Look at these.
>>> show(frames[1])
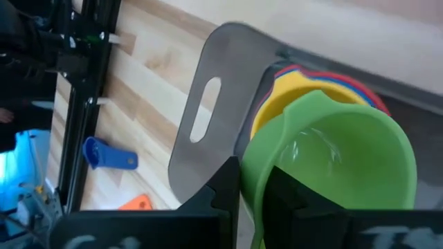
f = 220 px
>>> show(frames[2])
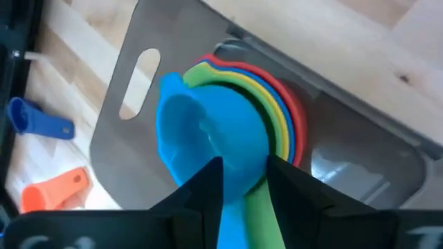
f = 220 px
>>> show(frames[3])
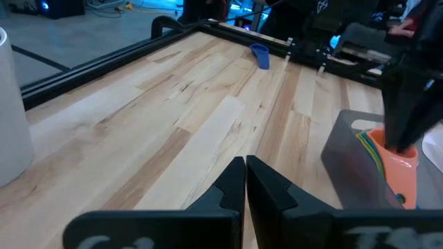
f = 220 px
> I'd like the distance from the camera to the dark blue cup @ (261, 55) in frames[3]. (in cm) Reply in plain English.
63.1 centimetres from the camera.
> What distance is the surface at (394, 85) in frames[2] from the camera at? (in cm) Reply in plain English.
I'd estimate 13.9 centimetres.
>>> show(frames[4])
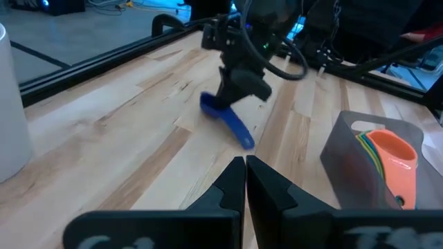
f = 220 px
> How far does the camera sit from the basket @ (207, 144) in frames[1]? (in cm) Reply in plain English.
The depth is 26.3 centimetres.
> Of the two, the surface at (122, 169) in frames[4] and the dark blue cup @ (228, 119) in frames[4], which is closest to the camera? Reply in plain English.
It looks like the surface at (122, 169) in frames[4] is nearer.
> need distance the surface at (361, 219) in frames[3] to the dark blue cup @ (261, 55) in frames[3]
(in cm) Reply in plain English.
64.0 centimetres or so.
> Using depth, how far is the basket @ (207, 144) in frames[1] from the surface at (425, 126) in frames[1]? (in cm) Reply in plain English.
Best guess: 19.3 centimetres.
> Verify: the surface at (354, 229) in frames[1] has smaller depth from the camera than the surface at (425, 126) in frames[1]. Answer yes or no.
Yes
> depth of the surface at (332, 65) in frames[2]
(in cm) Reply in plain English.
That's 15.3 centimetres.
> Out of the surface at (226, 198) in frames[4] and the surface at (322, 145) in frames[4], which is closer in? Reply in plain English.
The surface at (226, 198) in frames[4].
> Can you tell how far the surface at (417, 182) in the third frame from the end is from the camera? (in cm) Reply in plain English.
It's roughly 14.0 centimetres from the lens.
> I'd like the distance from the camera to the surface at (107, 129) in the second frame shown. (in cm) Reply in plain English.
Close to 27.4 centimetres.
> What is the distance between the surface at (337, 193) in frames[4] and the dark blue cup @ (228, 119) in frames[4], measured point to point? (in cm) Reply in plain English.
Approximately 19.3 centimetres.
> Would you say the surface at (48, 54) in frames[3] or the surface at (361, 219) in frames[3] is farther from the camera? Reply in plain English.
Farther: the surface at (48, 54) in frames[3]
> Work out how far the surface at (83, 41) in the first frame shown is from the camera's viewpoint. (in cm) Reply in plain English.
Roughly 34.9 centimetres.
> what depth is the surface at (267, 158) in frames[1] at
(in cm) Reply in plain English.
The camera is 8.1 centimetres from the surface at (267, 158) in frames[1].
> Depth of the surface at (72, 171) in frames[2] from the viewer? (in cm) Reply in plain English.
Roughly 31.0 centimetres.
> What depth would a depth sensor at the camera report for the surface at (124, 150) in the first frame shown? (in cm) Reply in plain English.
About 35.6 centimetres.
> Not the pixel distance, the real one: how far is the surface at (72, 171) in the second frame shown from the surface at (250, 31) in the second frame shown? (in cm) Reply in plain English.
It comes to 30.1 centimetres.
